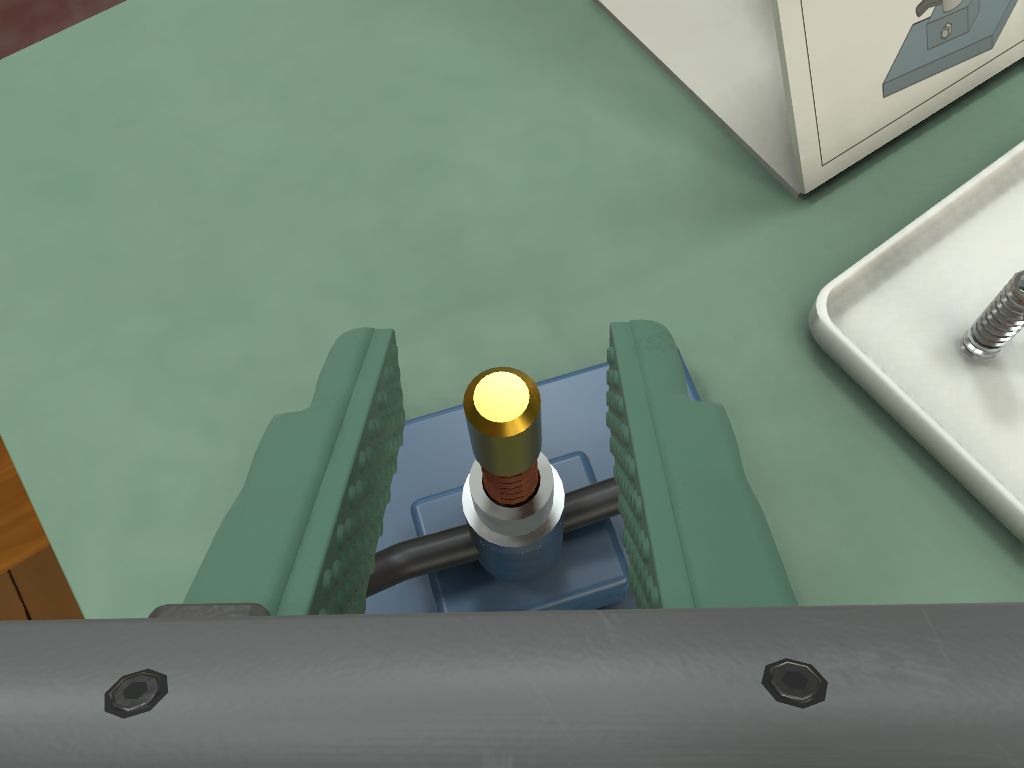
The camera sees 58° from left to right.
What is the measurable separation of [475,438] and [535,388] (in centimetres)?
1.5

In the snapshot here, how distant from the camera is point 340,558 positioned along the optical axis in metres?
0.113

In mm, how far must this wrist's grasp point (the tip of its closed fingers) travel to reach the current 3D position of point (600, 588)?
97

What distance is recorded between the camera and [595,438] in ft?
0.928

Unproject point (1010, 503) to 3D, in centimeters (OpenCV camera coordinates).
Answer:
(14.7, 3.5, 27.0)

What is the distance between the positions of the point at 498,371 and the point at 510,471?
0.91 inches

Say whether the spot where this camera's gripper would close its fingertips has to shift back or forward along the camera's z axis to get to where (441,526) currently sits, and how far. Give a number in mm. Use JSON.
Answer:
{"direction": "forward", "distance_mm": 84}

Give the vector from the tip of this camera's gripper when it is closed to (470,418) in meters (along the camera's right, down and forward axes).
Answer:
(-0.006, 0.008, 0.000)

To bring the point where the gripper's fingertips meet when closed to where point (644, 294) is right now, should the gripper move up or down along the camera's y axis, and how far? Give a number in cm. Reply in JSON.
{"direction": "up", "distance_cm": 3.0}

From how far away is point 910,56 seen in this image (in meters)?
0.327

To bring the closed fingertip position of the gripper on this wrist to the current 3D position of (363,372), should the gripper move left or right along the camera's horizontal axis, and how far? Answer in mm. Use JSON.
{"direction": "left", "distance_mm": 22}

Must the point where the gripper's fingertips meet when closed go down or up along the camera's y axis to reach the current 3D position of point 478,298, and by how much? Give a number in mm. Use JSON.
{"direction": "up", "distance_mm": 29}

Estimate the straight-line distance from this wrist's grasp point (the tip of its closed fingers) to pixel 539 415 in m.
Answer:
0.010

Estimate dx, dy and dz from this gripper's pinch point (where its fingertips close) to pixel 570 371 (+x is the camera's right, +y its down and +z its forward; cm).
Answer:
(2.1, -0.2, 14.7)

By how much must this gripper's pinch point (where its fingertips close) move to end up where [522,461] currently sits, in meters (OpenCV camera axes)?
(0.003, 0.017, 0.011)

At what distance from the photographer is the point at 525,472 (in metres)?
0.187

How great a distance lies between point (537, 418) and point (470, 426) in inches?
0.48

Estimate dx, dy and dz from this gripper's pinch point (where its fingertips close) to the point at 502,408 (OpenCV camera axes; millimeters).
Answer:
(0, 6, -2)

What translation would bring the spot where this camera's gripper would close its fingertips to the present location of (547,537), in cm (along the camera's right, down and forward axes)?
(1.0, 3.7, 4.8)

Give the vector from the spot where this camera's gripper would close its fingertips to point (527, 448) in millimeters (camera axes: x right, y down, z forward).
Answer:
(4, 14, 7)
